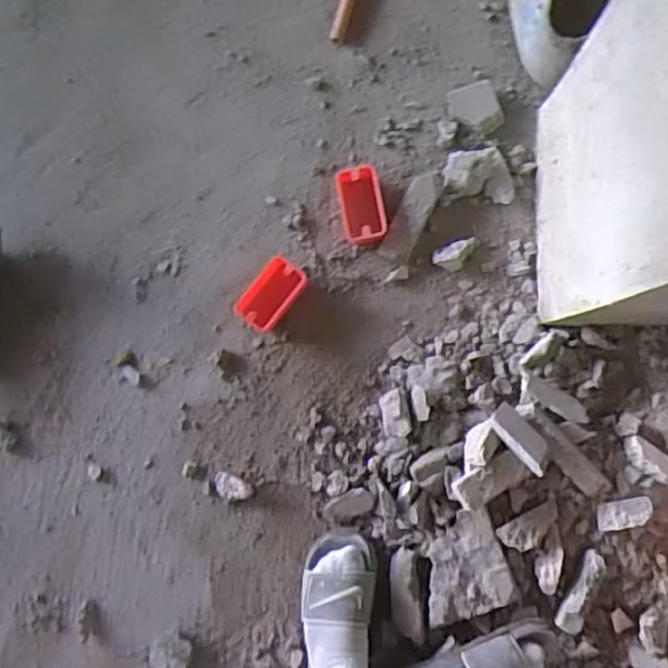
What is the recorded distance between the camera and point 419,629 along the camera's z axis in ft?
3.046

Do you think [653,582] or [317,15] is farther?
[317,15]

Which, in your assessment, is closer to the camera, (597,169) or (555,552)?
(597,169)

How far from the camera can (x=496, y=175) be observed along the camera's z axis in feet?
3.189

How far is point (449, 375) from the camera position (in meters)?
0.953

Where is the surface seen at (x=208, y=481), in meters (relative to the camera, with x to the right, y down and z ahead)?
(-0.193, 0.226, 1.003)

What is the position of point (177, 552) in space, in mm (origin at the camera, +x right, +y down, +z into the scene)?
(-241, 336, 1009)

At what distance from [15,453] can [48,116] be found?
21.60 inches

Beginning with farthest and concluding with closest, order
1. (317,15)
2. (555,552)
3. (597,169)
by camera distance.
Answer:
(317,15)
(555,552)
(597,169)

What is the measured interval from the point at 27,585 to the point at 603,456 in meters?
0.897

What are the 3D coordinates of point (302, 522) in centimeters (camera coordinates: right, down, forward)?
(-4.7, 28.5, 99.3)

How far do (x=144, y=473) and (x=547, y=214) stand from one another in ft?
2.370

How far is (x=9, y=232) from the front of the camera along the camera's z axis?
1.039m

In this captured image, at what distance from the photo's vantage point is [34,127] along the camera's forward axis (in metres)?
1.077

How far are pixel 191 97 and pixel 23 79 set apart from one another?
0.290m

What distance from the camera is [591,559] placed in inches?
36.44

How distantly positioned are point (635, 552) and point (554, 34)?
0.715 m

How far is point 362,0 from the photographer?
102.8 centimetres

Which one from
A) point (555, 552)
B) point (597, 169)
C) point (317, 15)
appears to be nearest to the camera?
point (597, 169)

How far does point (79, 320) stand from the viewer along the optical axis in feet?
3.438

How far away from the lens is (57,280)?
104.3 centimetres

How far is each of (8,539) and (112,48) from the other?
2.636ft
